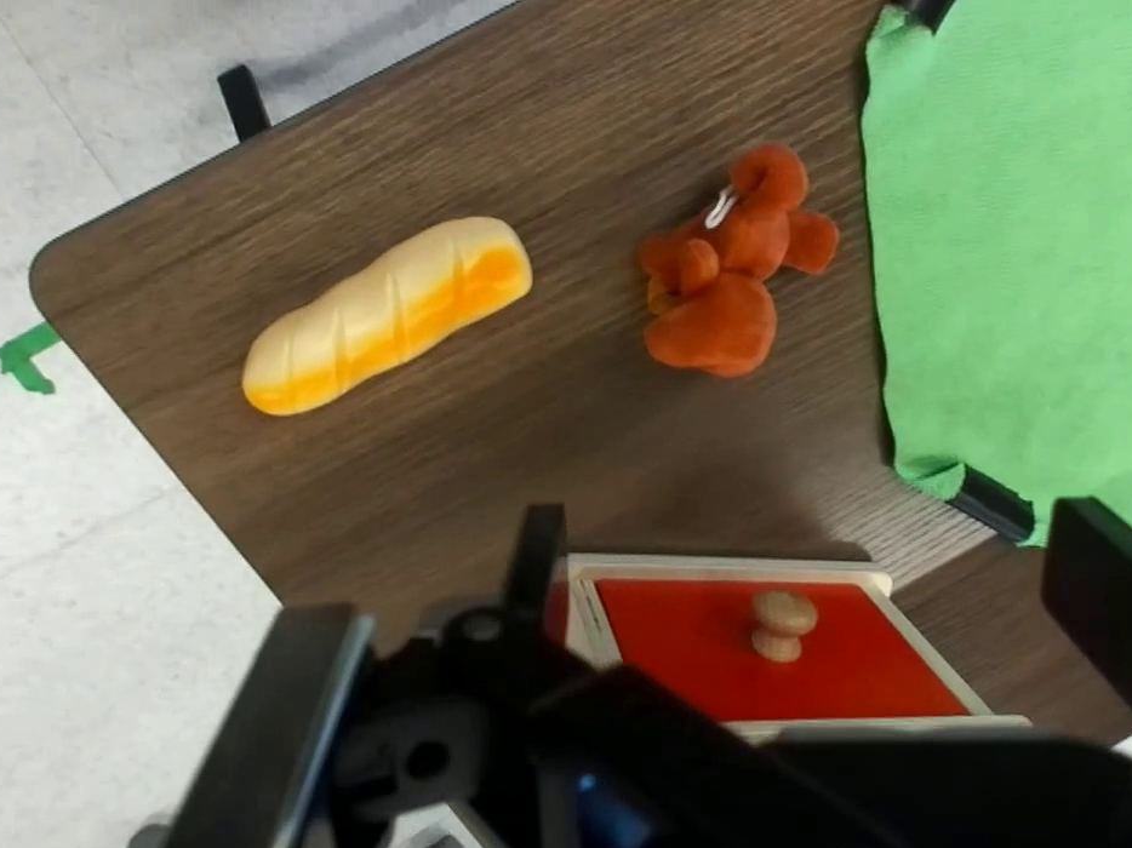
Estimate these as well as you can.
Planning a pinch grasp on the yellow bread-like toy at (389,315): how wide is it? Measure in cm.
3.2 centimetres
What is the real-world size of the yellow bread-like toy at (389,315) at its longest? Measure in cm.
10.1 centimetres
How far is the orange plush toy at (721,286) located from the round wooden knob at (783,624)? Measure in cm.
11.9 centimetres
